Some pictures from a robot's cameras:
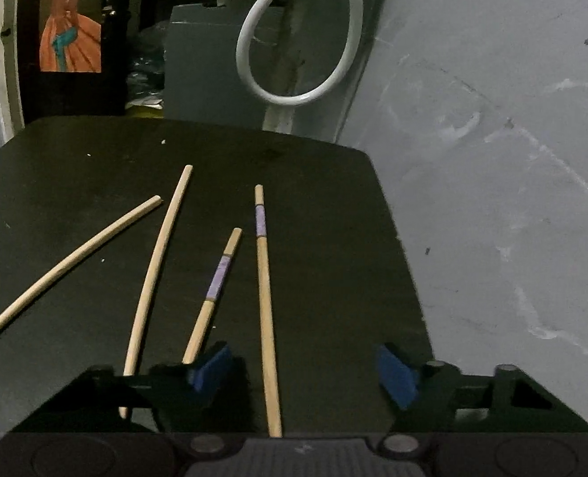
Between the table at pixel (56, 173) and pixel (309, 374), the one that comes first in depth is pixel (309, 374).
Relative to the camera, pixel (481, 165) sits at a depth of seventeen centimetres.
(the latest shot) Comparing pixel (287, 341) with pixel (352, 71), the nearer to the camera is pixel (287, 341).
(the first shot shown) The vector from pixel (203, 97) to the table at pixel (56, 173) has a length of seventy-eight centimetres.
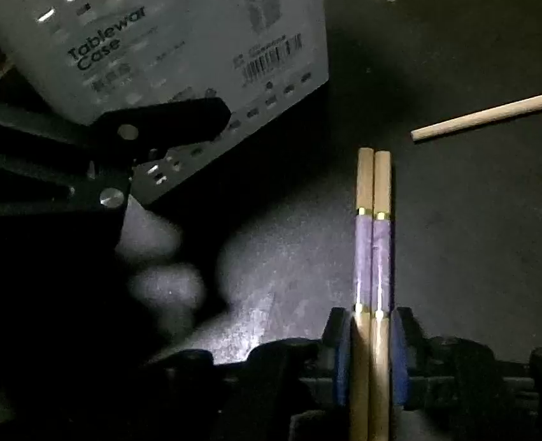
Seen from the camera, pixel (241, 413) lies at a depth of seven centimetres.
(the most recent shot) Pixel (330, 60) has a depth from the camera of twenty-two centimetres.
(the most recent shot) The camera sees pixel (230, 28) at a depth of fifteen centimetres.
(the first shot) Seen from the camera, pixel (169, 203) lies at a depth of twenty-five centimetres.
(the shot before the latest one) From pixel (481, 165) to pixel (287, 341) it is fifteen centimetres.
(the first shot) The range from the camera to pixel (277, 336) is eighteen centimetres.
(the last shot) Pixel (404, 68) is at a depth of twenty-one centimetres.
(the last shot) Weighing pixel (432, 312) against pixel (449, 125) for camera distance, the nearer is pixel (432, 312).
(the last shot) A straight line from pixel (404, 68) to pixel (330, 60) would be four centimetres long.
